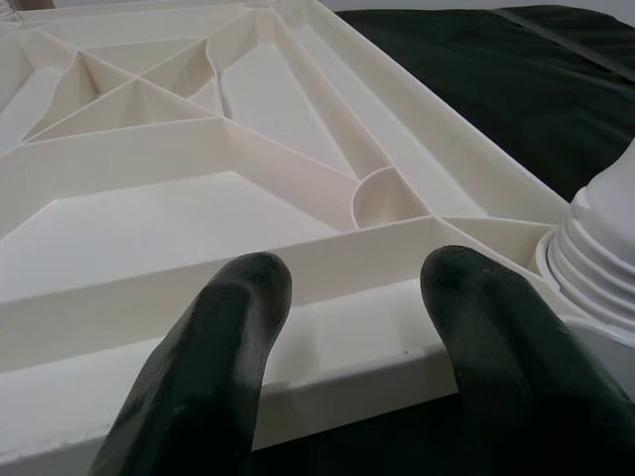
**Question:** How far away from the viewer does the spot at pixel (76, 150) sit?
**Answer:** From the lens, the spot at pixel (76, 150) is about 0.175m away.

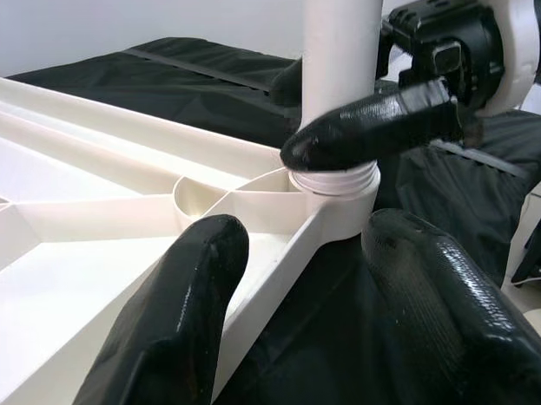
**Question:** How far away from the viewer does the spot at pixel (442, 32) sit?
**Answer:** From the lens, the spot at pixel (442, 32) is about 0.144m away.

